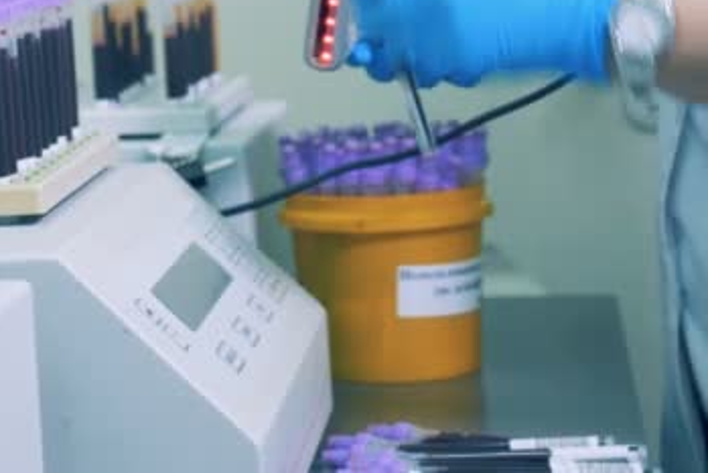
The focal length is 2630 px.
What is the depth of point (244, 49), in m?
2.136
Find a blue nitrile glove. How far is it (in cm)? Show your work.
Location: (481, 5)
Edges: (354, 3), (613, 5)
Apparent size = √((613 − 354)² + (5 − 3)²) = 259 px
Physical size ≈ 14.0 cm
Depth = focal length × physical size / apparent size = 2630 × 14.0 / 259 = 142.2 cm
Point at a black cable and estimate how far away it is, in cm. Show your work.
Location: (402, 153)
Edges: (224, 214), (573, 76)
Apparent size = √((573 − 224)² + (214 − 76)²) = 375 px
Physical size ≈ 23.8 cm
Depth = focal length × physical size / apparent size = 2630 × 23.8 / 375 = 166.9 cm
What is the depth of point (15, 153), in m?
1.398
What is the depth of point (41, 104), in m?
1.443
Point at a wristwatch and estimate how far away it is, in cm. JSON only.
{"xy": [644, 37], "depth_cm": 134.2}
